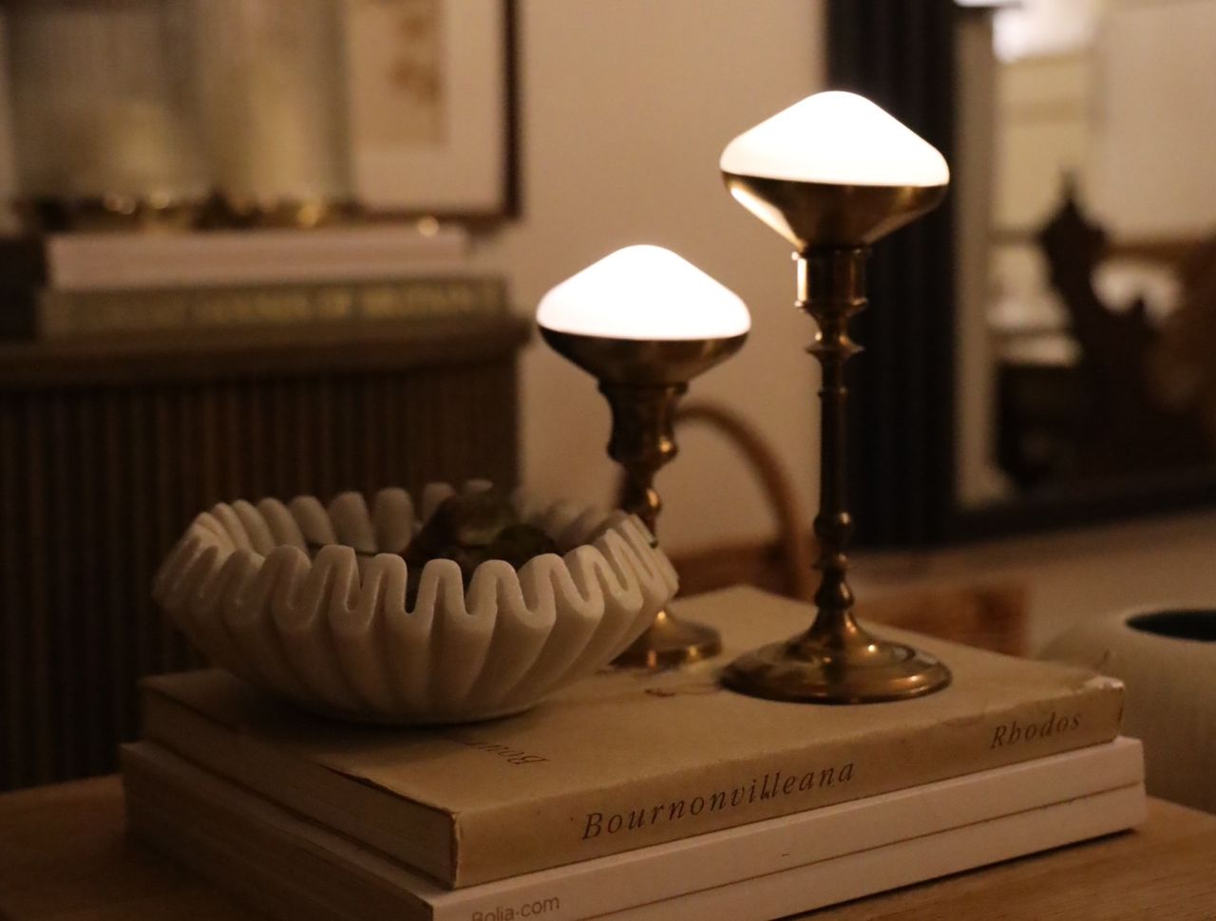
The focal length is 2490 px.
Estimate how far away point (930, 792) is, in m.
0.95
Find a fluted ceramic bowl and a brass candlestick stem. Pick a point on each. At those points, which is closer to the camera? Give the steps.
Fluted ceramic bowl: at (361, 622), depth ≈ 89.1 cm
Brass candlestick stem: at (833, 625), depth ≈ 102.4 cm
Comparison: 89.1 < 102.4
Closer: fluted ceramic bowl
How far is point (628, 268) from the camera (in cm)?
104.8
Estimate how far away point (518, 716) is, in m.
0.96
